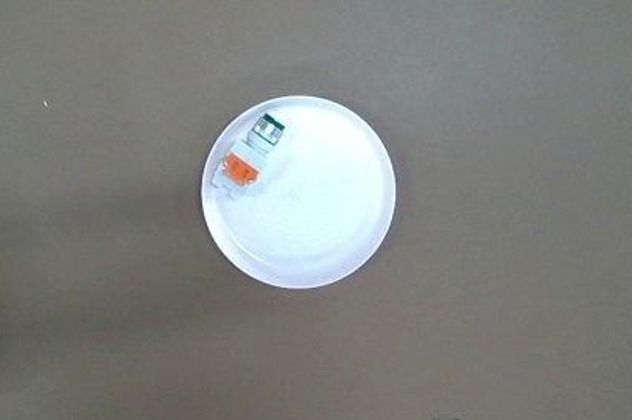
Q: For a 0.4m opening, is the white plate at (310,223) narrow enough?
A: yes
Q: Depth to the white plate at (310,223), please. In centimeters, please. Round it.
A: I'd estimate 59cm.
